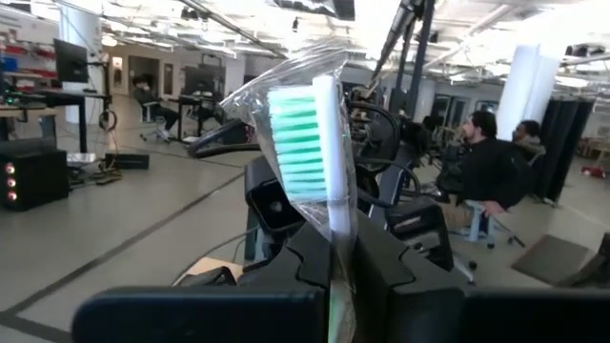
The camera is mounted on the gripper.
The wrapped toothbrush seen at (319, 143) lies at a distance from the point at (228, 57) of about nineteen feet.
The real-world distance between the point at (37, 280) and the point at (437, 70) is approximately eighteen feet.
As the crow flies, the point at (337, 157) to the point at (170, 152) is eighteen feet.
The range from the camera to the point at (457, 35) is sixteen feet.
Measured from the camera, the point at (30, 224) is nine feet away.
The point at (337, 157) and the point at (37, 280) differ in depth, and the closer of them is the point at (337, 157).
The point at (170, 152) sits seventeen feet from the camera.
